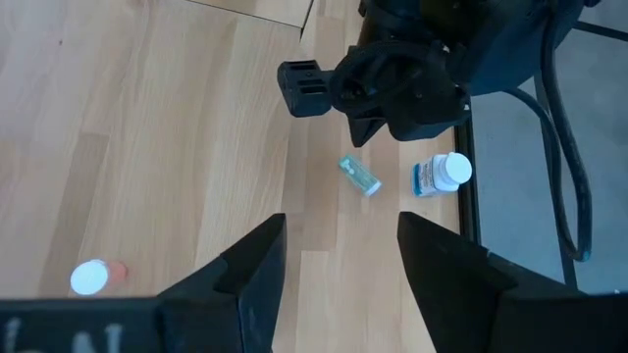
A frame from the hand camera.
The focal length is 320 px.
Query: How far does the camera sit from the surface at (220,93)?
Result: About 390 mm.
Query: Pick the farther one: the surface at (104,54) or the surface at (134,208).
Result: The surface at (104,54).
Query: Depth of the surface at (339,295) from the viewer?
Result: About 415 mm.
